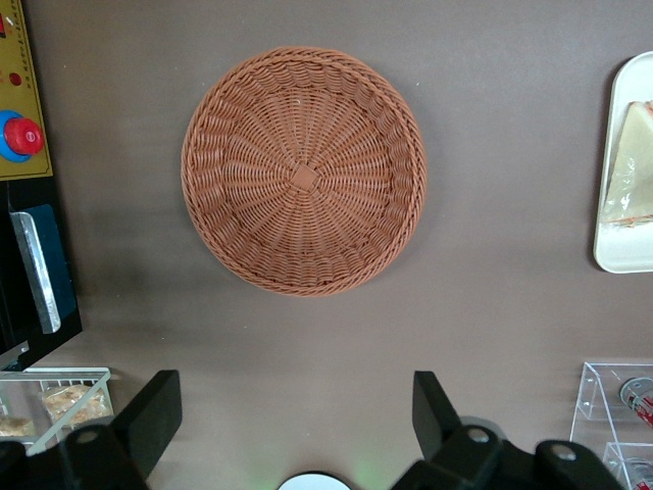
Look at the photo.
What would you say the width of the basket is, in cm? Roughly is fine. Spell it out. twenty-nine centimetres
